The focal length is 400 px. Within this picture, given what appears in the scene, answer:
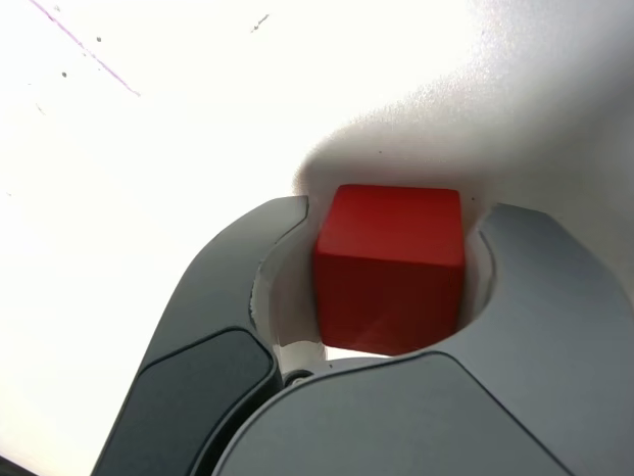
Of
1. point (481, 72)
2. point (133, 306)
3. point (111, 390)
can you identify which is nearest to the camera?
point (481, 72)

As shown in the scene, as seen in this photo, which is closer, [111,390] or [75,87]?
[75,87]

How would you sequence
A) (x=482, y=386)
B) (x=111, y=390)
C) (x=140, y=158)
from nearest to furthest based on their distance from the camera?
(x=482, y=386) → (x=140, y=158) → (x=111, y=390)

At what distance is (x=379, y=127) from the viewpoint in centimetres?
12.3

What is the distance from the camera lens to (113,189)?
0.550 ft

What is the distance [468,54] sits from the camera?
10.5cm

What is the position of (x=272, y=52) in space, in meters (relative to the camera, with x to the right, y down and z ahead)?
(-0.013, -0.055, 0.117)

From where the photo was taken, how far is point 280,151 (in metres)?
0.14

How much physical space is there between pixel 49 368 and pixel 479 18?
345 millimetres

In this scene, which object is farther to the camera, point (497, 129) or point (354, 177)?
point (354, 177)

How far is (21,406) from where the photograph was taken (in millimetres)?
358

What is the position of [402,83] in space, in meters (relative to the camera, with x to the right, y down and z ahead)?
(0.024, -0.044, 0.113)

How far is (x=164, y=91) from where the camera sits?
0.440 ft

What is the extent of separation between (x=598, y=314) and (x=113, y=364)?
0.28 m

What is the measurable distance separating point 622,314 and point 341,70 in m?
0.09

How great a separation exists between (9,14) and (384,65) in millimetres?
127

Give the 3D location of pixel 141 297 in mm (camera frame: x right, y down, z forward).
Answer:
(-93, 32, 209)

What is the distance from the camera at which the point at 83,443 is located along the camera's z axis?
0.38 meters

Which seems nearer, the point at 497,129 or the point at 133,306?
the point at 497,129

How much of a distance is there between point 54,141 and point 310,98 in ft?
0.37

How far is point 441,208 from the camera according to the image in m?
0.12

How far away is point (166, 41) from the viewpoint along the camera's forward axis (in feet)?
0.41

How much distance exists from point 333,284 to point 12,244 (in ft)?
0.65
